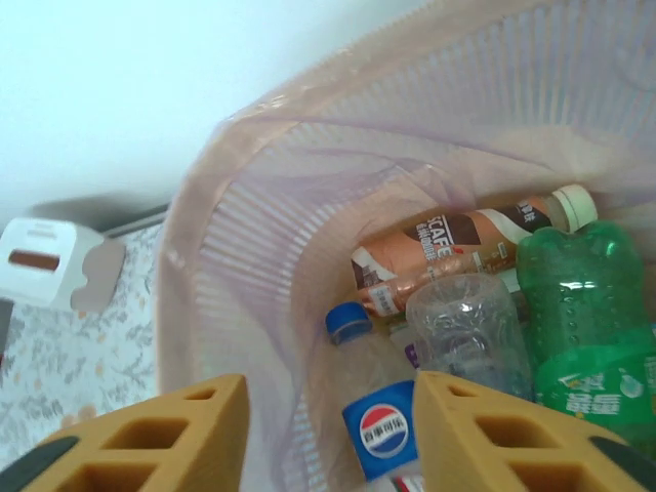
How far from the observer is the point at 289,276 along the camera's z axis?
0.875ft

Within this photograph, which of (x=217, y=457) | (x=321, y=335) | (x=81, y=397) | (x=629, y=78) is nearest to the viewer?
(x=217, y=457)

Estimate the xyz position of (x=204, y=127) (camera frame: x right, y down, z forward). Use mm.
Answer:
(-152, -143, 490)

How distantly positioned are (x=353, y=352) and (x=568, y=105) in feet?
0.615

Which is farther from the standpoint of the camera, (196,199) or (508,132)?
(508,132)

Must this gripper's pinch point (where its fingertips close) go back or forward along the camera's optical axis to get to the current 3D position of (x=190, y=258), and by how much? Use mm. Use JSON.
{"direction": "forward", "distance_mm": 99}

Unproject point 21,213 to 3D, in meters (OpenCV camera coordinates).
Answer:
(-0.515, -0.053, 0.668)

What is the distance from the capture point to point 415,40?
18.6cm

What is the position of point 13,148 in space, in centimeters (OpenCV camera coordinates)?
(-39.4, -12.1, 49.9)

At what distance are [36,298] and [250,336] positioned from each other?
517 millimetres

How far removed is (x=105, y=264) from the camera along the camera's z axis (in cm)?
60.5

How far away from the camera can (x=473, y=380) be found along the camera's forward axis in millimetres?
231

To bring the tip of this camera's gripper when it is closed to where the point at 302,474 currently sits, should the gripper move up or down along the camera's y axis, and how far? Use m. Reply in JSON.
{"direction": "down", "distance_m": 0.081}

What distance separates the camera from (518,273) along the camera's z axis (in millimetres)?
247

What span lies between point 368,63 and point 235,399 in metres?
0.164

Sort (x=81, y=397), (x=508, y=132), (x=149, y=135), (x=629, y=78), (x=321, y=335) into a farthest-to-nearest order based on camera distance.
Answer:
1. (x=81, y=397)
2. (x=149, y=135)
3. (x=321, y=335)
4. (x=508, y=132)
5. (x=629, y=78)

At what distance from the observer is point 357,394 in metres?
0.242

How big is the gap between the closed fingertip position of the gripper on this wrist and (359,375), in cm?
15.7

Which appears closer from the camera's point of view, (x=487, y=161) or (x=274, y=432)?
(x=274, y=432)

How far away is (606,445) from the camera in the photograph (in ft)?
0.200

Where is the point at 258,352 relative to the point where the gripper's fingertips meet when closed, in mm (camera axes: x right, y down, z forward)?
(-37, 22, 117)

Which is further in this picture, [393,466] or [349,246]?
[349,246]

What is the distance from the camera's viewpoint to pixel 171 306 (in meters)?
0.176

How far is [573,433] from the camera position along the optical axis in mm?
64

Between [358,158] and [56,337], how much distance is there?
2.143 feet

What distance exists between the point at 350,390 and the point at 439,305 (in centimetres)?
7.4

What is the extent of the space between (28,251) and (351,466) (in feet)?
2.023
